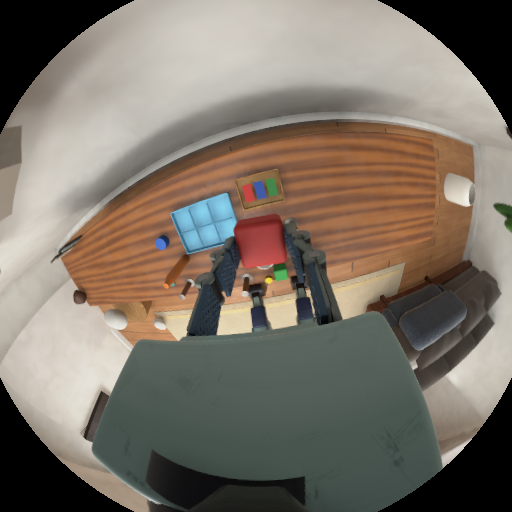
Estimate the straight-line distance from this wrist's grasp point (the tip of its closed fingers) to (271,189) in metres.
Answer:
0.352

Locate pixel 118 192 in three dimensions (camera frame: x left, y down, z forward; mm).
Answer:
(1195, -552, 1073)

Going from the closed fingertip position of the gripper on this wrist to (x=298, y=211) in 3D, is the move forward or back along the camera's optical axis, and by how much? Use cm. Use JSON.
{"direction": "forward", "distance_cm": 34.6}

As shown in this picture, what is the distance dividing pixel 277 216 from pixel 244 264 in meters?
0.061

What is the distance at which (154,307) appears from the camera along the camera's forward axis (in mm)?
1839

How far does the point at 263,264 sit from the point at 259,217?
0.050m

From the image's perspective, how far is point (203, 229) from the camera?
0.550 meters

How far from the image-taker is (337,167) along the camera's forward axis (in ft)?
1.443

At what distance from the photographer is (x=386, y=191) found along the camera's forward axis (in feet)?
1.494

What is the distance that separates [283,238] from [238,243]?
0.149ft

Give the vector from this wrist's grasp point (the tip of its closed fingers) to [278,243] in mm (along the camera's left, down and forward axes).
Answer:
(-17, -4, -1)

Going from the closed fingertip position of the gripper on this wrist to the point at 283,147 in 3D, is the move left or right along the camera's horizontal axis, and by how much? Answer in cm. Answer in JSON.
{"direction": "right", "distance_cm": 7.5}

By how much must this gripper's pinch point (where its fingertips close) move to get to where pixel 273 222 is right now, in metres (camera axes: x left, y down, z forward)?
(-0.011, -0.024, -0.010)

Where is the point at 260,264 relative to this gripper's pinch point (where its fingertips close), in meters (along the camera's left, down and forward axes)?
(0.000, 0.017, 0.011)

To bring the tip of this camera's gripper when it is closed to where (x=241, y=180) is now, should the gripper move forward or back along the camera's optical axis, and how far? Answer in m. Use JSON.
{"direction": "forward", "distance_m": 0.304}

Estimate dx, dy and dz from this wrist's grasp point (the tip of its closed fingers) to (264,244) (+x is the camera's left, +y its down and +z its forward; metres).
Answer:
(-0.003, -0.003, 0.000)

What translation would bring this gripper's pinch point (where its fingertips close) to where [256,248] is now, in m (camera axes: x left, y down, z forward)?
(0.005, 0.000, 0.002)

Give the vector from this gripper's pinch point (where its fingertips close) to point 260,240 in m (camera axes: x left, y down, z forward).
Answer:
(0.001, -0.007, -0.002)

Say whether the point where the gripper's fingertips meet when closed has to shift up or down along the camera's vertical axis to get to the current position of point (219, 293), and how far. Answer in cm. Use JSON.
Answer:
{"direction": "down", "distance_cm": 3.6}

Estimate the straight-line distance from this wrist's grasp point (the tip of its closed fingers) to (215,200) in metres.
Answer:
0.394
